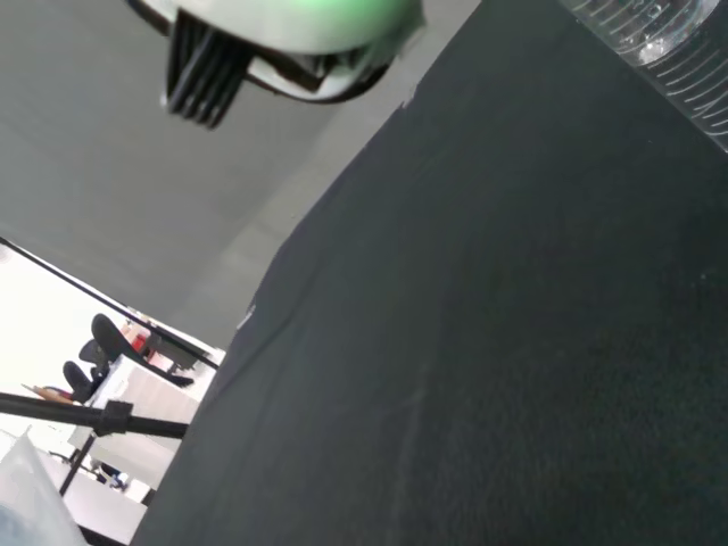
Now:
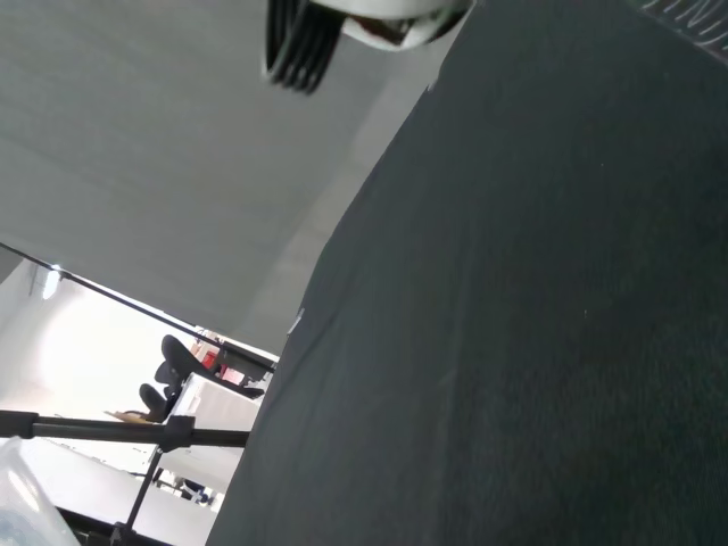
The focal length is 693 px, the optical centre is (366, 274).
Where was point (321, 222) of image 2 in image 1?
[274, 218]
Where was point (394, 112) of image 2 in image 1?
[359, 119]
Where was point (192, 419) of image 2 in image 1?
[131, 406]
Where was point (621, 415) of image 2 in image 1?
[591, 454]
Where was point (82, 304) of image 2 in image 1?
[8, 268]
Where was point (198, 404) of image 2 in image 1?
[126, 388]
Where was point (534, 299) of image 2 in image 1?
[508, 333]
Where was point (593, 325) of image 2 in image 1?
[566, 367]
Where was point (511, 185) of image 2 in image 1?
[489, 219]
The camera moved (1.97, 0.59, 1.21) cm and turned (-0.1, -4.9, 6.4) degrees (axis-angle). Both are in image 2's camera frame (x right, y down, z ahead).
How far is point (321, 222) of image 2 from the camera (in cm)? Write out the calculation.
Match in image 1: (274, 218)
Lens distortion: small
With the camera's turn undone = (274, 218) rotated by (0.1, 4.9, -6.4) degrees = (328, 224)
Disparity in x = 328 - 321 = 7 px, too small to triangulate
Estimated depth ≈ 190.3 cm
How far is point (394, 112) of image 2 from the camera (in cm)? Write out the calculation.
Match in image 1: (359, 119)
Lens distortion: small
With the camera's turn undone = (359, 119) rotated by (0.1, 4.9, -6.4) degrees = (401, 116)
Disparity in x = 401 - 394 = 7 px, too small to triangulate
Estimated depth ≈ 165.1 cm
